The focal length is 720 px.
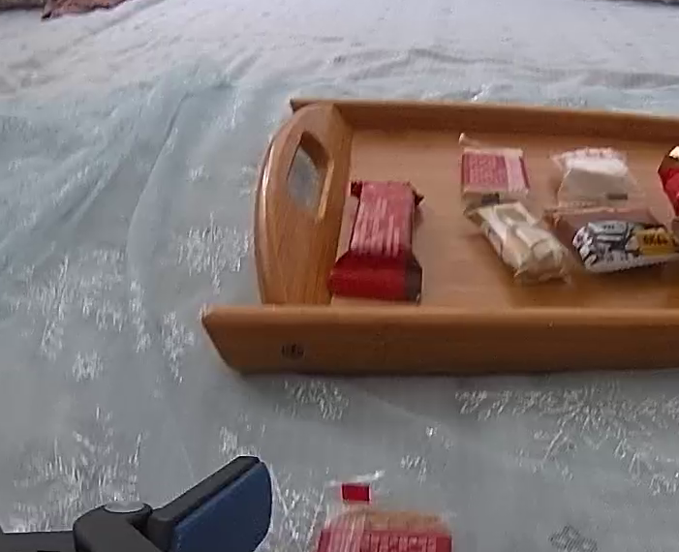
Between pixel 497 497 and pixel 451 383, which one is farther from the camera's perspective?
pixel 451 383

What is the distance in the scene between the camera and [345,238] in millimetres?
339

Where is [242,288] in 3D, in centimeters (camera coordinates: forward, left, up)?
(31.6, 4.3, -0.5)

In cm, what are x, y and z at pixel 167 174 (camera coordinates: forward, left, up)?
(39.9, 9.9, 5.6)

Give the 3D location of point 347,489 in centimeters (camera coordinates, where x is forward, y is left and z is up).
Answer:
(20.6, -0.1, -6.2)

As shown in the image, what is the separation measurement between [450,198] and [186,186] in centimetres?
14.9

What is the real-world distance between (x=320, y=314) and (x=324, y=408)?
0.107 ft

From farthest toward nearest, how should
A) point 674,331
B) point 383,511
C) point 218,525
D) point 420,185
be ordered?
1. point 420,185
2. point 674,331
3. point 383,511
4. point 218,525

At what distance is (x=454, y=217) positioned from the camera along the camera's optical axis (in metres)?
0.36

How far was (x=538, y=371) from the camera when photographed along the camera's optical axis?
256mm

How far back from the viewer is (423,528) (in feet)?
0.63

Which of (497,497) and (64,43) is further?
(64,43)

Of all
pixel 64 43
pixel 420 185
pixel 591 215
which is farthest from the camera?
pixel 64 43

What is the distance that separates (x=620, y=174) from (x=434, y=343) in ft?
0.57

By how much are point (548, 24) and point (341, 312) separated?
29.83 inches

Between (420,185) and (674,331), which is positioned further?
(420,185)

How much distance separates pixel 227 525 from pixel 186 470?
0.10 meters

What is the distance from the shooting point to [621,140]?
0.45 meters

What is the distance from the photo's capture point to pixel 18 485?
214 millimetres

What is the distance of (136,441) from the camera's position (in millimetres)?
232

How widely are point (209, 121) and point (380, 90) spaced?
150 mm

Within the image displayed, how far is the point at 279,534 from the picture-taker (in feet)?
0.65

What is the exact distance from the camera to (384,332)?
0.25 m
